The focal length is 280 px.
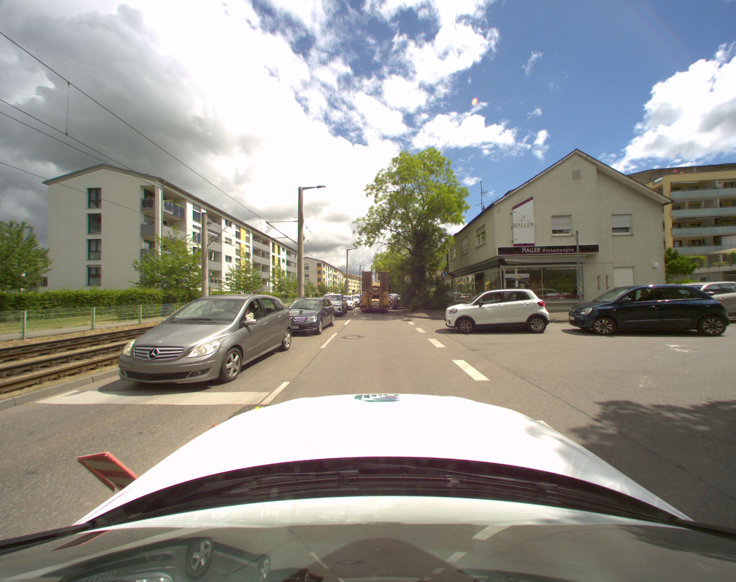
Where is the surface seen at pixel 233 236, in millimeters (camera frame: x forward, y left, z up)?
(44035, 22315, 8399)

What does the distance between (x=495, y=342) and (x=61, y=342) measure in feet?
53.8

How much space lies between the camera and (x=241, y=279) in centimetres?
3770

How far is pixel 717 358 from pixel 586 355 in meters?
2.17

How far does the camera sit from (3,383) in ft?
18.9

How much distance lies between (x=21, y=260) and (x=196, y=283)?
9.91m

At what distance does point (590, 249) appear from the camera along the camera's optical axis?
53.1 ft

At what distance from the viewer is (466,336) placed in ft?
31.1

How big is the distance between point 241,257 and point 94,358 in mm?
34632

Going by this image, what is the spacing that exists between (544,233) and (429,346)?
43.0 ft

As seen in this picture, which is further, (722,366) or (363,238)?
(363,238)

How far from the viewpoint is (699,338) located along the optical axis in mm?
7447

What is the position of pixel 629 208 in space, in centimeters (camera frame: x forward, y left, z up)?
(1668, -1554, 483)

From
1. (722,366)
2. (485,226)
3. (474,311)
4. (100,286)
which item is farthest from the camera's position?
(100,286)

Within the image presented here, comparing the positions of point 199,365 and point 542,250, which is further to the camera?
point 542,250

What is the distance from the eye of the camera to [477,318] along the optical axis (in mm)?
10037

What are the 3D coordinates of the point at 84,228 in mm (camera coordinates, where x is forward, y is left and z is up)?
(29495, 30891, 6390)

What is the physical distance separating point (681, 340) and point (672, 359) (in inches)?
116

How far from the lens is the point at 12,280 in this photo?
18.0 m

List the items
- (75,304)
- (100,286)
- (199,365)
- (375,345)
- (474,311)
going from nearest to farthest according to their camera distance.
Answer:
(199,365) → (375,345) → (474,311) → (75,304) → (100,286)

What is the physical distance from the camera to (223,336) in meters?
5.12

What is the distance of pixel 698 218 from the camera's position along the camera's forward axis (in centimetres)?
4009
